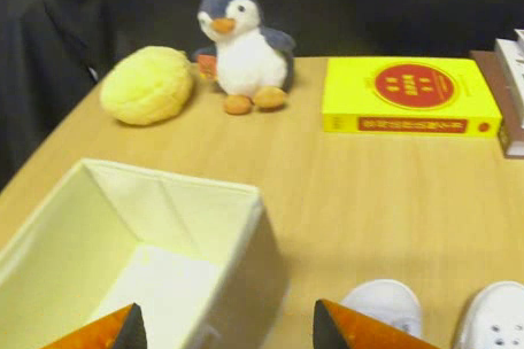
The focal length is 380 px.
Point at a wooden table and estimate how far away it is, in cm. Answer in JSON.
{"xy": [416, 209], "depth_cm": 38.4}
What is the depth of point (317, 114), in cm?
56.3
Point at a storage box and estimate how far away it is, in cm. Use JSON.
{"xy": [118, 268], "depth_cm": 39.1}
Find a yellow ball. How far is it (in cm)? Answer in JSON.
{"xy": [147, 85], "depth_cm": 59.2}
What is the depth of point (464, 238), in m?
0.335
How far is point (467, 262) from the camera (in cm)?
31.2
